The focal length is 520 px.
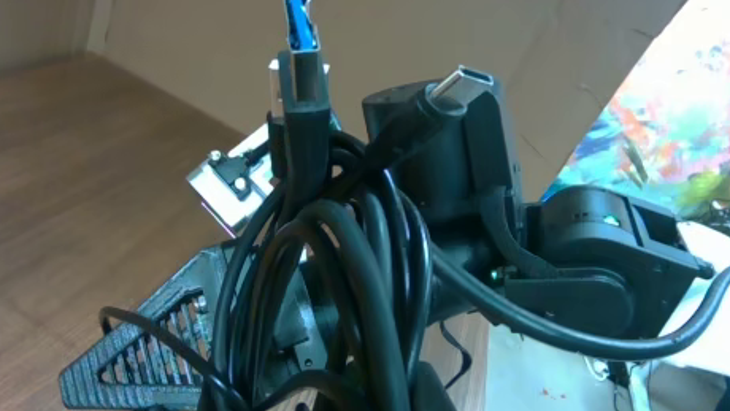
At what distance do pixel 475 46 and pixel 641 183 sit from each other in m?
1.846

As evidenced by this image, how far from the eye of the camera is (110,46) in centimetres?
90.6

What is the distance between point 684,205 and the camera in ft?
7.288

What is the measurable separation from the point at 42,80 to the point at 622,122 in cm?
209.8

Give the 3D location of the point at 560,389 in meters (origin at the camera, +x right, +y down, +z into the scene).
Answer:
(0.815, 0.765, 2.088)

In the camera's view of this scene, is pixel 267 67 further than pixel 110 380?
Yes

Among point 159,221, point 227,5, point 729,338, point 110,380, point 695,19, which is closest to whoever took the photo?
point 110,380

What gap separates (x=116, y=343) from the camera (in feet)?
0.689

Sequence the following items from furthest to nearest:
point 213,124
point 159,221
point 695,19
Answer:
1. point 695,19
2. point 213,124
3. point 159,221

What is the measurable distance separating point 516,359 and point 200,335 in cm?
213.1

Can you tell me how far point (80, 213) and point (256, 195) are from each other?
0.433m

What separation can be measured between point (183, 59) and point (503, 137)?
30.16 inches

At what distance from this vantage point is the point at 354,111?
0.839 meters

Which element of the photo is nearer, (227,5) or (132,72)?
(227,5)

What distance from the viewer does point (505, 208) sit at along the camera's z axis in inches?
9.78

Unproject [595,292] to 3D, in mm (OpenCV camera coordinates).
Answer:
(104, 39, 225)

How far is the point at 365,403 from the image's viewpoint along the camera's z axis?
0.256ft

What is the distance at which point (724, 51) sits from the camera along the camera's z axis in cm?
192.1

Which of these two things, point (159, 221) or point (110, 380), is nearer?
point (110, 380)

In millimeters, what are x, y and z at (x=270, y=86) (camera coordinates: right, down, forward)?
(-155, -196, 857)

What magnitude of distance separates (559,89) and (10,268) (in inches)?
27.74

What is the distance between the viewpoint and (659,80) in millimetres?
2029

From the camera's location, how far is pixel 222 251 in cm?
21.3
